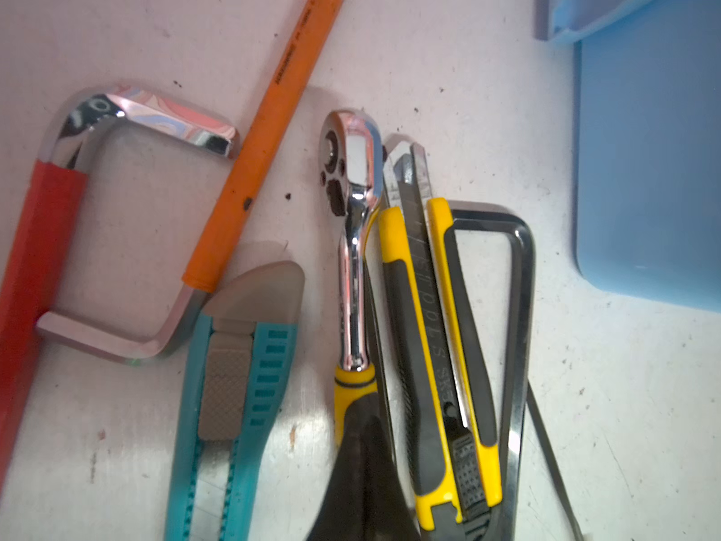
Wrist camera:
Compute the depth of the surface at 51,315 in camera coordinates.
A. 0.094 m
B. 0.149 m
A
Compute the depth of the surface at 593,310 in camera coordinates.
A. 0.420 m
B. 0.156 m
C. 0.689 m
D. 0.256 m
B
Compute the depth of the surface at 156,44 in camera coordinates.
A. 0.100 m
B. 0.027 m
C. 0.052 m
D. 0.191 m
A
